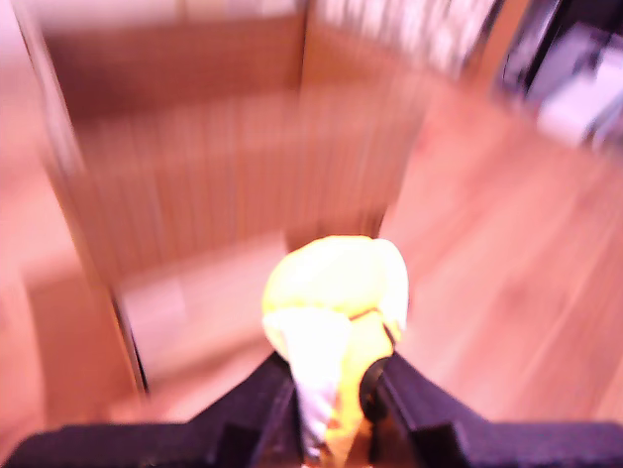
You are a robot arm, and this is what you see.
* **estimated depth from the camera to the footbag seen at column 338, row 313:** 9.8 cm.
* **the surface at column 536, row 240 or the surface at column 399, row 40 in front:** The surface at column 536, row 240.
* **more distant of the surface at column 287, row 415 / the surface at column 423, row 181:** The surface at column 423, row 181.
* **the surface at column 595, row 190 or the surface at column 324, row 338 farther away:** The surface at column 595, row 190.
